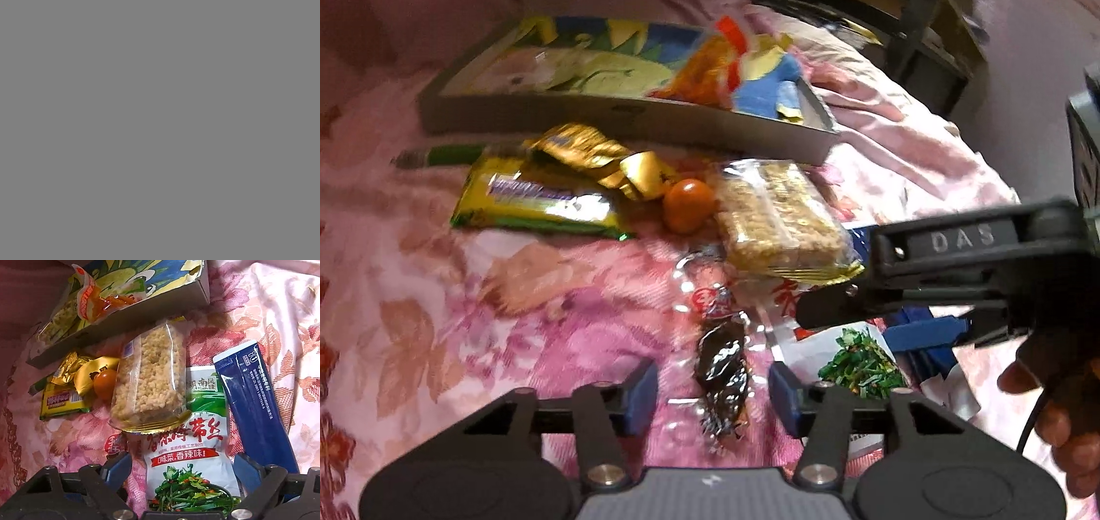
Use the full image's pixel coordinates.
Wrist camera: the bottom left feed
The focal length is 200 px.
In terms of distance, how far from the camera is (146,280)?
277mm

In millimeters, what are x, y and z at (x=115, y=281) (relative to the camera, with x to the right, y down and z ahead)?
(-87, -201, 332)

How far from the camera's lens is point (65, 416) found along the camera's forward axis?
25.9 cm

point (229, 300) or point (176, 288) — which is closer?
point (176, 288)

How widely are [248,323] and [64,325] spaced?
277mm

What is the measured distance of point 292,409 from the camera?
13.3cm

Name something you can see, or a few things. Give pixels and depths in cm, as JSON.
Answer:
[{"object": "rice-crisp pack", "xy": [150, 381], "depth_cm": 17.6}, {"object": "dark blue pouch", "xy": [256, 408], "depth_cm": 14.3}, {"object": "orange packet", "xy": [94, 300], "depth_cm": 19.5}, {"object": "white-and-green seaweed pack", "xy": [194, 451], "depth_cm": 14.9}]

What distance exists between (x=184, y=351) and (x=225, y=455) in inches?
3.91

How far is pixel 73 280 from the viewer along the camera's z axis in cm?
42.6

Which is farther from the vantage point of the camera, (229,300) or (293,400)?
(229,300)

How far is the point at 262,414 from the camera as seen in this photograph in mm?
138

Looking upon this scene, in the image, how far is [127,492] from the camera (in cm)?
17.4

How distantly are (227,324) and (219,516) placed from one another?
18.6 cm

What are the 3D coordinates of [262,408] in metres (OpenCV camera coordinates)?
(0.078, 0.013, 0.140)

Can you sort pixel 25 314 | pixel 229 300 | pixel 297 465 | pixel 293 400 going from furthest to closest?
1. pixel 25 314
2. pixel 229 300
3. pixel 293 400
4. pixel 297 465

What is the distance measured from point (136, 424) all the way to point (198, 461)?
63mm

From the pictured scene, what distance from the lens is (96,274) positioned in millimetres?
390

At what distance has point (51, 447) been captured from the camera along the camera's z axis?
253 millimetres
